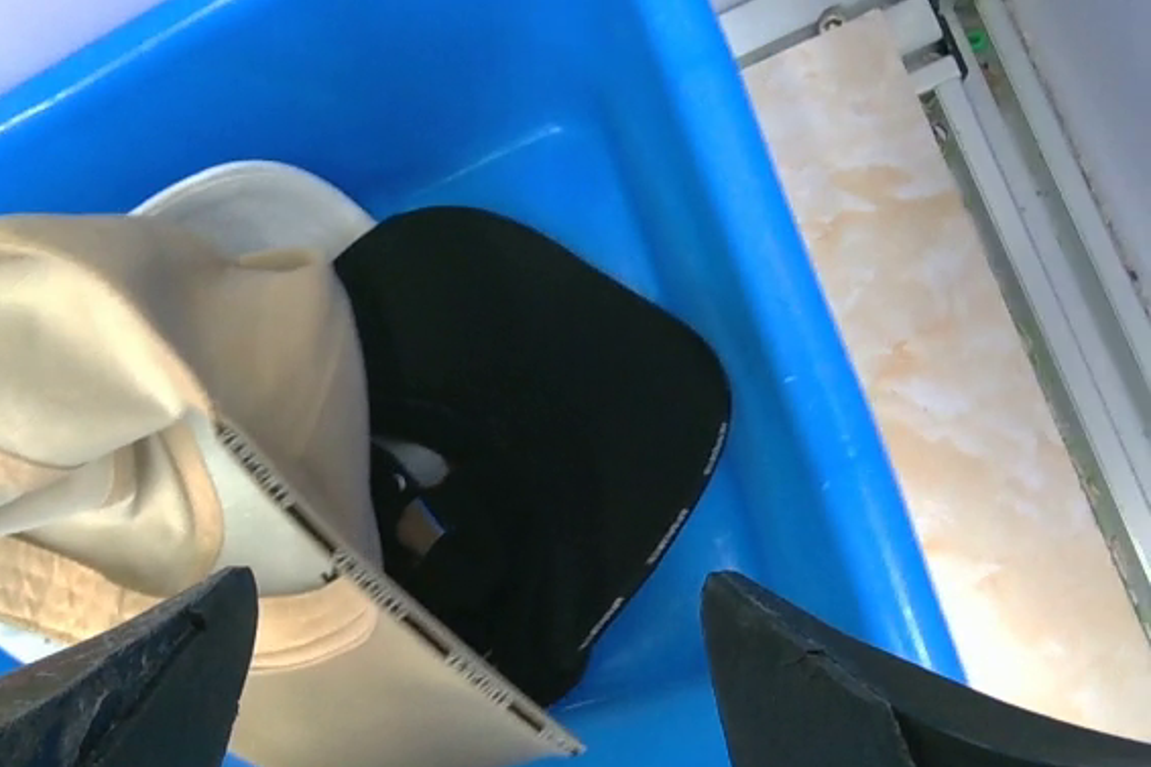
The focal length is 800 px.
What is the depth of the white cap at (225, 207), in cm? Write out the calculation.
Real span ≈ 8.3 cm
Endpoints: (145, 203), (367, 214)
Apparent span = √((367 − 145)² + (214 − 203)²) = 222 px
Distance = focal length × real span / apparent span = 800 × 8.3 / 222 = 29.9 cm
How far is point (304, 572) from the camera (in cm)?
30.3
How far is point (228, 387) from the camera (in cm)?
19.3
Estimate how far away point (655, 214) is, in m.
0.30
